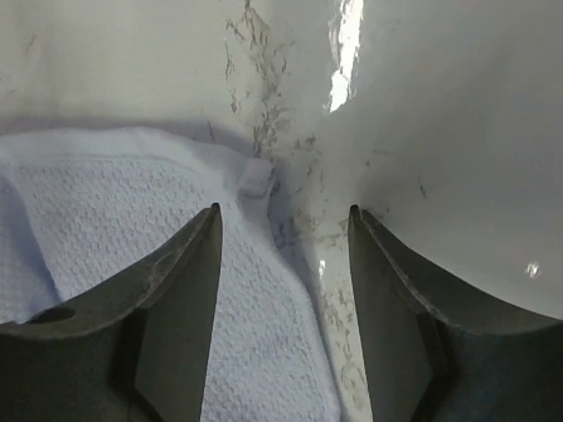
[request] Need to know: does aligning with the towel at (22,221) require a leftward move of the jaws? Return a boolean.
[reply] True
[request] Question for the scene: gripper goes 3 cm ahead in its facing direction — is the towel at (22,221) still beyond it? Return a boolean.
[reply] True
